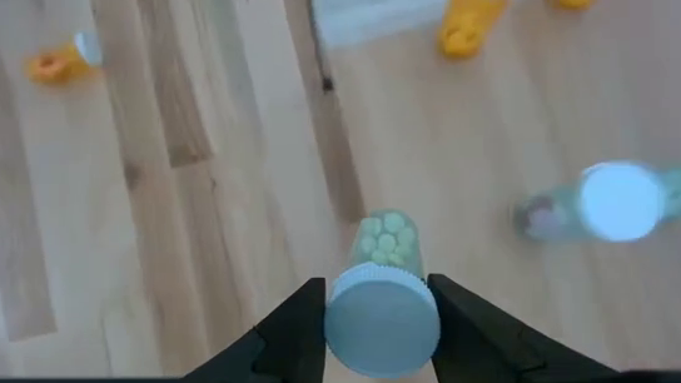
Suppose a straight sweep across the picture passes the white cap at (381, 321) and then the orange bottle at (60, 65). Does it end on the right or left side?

Left

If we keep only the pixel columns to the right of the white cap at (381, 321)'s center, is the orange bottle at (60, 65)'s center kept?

No

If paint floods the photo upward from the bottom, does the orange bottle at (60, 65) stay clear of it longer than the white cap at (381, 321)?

Yes

